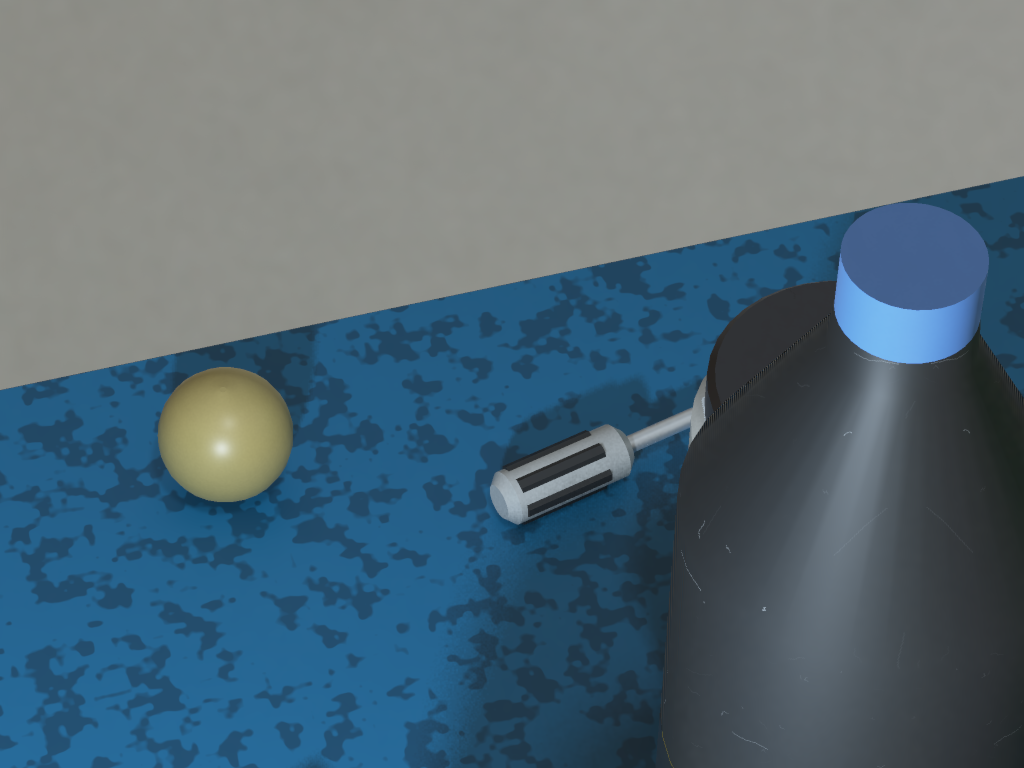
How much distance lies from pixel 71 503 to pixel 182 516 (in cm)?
3.3

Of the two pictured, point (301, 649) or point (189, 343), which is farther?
point (189, 343)

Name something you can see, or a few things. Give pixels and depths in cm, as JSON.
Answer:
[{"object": "ball", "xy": [225, 434], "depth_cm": 109.6}]

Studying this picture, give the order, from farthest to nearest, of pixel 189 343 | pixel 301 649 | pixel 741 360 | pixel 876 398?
pixel 189 343 → pixel 301 649 → pixel 741 360 → pixel 876 398

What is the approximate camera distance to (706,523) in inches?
31.94

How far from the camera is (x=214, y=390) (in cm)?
110.1

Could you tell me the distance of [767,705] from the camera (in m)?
0.818

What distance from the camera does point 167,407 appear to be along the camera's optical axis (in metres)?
1.107

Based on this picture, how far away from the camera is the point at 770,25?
2471 mm

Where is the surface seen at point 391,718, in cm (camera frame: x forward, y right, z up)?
(107.3, -3.4, -9.5)

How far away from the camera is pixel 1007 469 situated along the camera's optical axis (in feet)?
2.598

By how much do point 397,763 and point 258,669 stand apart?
2.04 inches

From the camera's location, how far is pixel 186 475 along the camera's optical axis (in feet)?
3.620

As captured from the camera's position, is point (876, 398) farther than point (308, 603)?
No

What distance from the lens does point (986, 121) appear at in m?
2.415

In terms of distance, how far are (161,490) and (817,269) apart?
221mm

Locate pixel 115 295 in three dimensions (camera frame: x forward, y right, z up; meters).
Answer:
(2.301, -0.240, 0.054)
